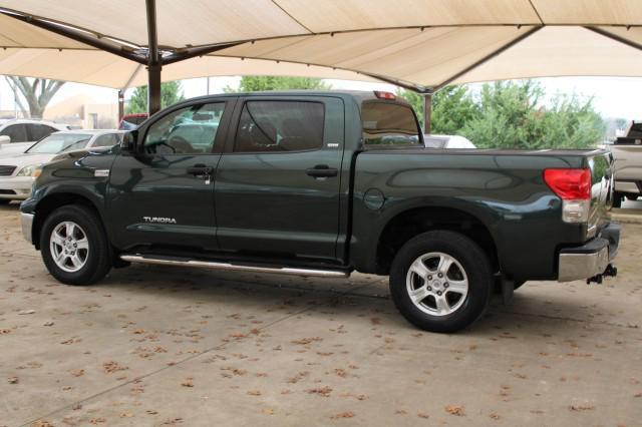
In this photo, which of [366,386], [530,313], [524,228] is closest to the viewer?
[366,386]

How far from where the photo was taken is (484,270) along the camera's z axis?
6168mm

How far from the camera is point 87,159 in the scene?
26.1ft

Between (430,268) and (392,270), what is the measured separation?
307 millimetres

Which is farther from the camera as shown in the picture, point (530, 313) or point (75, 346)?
point (530, 313)

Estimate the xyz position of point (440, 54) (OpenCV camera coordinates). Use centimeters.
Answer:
(302, -400, 2025)

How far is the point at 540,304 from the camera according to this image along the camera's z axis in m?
7.68

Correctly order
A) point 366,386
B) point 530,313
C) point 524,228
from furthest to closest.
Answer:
point 530,313
point 524,228
point 366,386

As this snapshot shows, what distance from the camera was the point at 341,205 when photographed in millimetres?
6645

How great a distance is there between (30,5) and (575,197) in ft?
44.6

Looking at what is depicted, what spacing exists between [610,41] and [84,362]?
16.7 metres

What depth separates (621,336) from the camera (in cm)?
645

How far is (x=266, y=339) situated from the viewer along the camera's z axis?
6.14 meters

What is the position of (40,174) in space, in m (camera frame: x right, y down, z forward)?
(-2.86, -0.39, 8.21)

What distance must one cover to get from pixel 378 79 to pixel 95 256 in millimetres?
19127

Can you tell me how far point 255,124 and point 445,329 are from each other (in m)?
2.49

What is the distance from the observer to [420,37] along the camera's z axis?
18.4 meters

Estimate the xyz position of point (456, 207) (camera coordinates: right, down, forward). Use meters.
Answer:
(1.05, -0.04, 6.23)

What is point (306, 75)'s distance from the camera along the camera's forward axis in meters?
26.7

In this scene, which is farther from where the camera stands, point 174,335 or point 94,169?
point 94,169

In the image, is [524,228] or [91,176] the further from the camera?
[91,176]

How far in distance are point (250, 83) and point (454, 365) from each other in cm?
5705

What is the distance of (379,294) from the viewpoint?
316 inches
